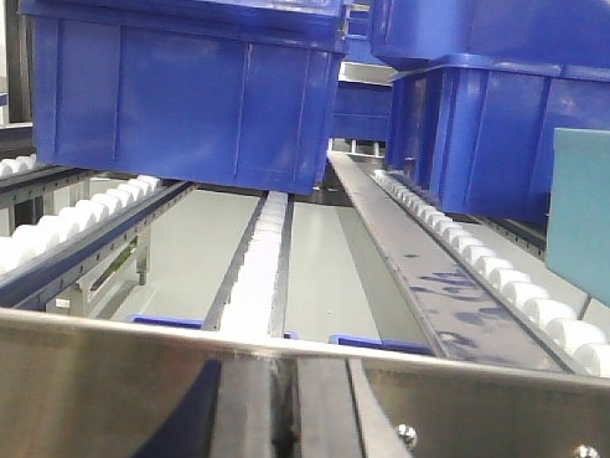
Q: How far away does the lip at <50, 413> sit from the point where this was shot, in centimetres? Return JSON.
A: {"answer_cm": 19.5}
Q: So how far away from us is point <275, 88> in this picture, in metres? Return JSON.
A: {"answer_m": 0.674}
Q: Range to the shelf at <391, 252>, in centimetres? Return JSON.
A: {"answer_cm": 45.8}
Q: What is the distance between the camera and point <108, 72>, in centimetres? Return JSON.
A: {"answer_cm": 66.7}
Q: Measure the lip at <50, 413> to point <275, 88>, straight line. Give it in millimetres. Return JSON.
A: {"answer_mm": 527}
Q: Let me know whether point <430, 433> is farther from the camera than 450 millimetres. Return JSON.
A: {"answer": false}
